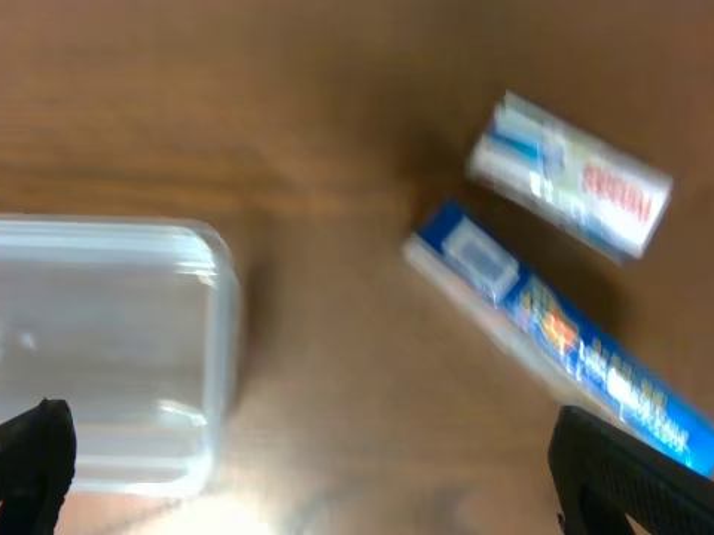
<question>whats the distance gripper tips -> the blue cardboard Kool Fever box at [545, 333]</question>
<answer>Approx. 16.8 centimeters.</answer>
